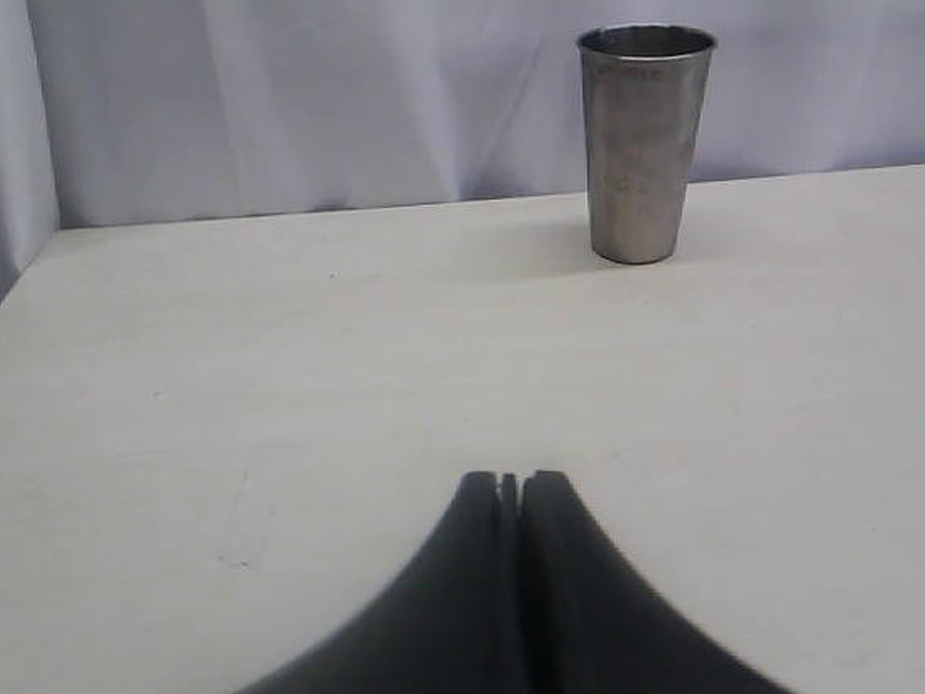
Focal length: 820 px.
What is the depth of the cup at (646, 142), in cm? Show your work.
Actual span ≈ 15.9 cm
Edges: (646, 24), (646, 263)
Apparent span = 263 − 24 = 239 px
Depth = focal length × actual span ÷ apparent span = 820 × 15.9 ÷ 239 = 54.6 cm
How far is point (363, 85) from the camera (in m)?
0.62
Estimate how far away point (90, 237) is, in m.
0.64
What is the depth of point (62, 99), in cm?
59.3
